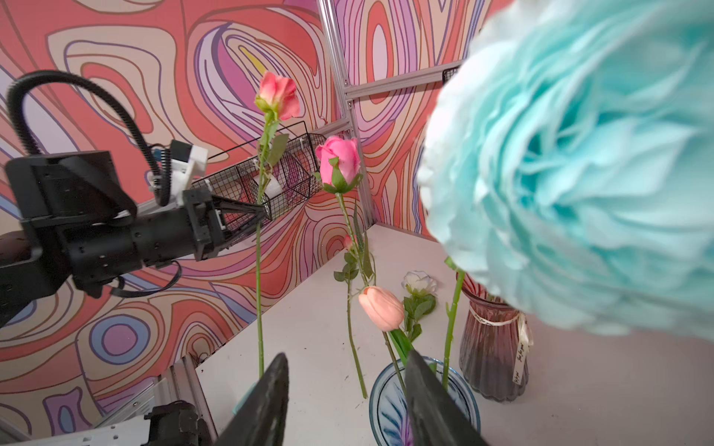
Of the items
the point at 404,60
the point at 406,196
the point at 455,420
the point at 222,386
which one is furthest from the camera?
the point at 406,196

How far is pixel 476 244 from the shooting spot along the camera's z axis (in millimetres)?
68

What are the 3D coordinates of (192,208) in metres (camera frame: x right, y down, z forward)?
(-0.172, -0.015, 0.288)

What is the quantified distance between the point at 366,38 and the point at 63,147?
73.7 cm

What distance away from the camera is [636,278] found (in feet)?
0.158

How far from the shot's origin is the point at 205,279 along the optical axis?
2.235 feet

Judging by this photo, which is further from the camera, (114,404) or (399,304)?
(114,404)

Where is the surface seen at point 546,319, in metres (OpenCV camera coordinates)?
(0.053, 0.023, 0.064)

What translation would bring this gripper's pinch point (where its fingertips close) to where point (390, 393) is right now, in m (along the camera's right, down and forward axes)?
(0.053, 0.122, 0.175)

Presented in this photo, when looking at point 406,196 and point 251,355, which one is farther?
point 406,196

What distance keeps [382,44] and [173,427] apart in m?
0.891

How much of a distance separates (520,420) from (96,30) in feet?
3.195

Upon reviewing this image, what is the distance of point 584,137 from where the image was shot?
4.9 centimetres

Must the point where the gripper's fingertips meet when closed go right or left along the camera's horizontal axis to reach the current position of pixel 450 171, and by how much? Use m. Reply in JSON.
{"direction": "right", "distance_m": 0.029}

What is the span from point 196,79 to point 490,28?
69.7 centimetres

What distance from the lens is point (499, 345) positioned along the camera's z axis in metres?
0.359

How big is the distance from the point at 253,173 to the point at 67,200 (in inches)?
18.13

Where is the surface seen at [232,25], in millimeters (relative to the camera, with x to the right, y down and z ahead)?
(-268, -453, 611)

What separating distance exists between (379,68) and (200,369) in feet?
2.956

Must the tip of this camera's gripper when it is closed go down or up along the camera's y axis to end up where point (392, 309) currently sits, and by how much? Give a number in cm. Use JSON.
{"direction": "down", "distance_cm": 2.9}

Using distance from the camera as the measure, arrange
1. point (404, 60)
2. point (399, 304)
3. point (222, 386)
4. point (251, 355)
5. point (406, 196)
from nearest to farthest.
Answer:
point (399, 304) → point (222, 386) → point (251, 355) → point (404, 60) → point (406, 196)

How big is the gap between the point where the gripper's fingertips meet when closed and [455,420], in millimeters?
44

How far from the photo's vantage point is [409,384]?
3.47 inches

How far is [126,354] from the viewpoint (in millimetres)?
596

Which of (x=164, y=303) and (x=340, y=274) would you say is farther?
(x=340, y=274)

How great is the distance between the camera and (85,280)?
254 millimetres

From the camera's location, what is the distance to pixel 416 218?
877 mm
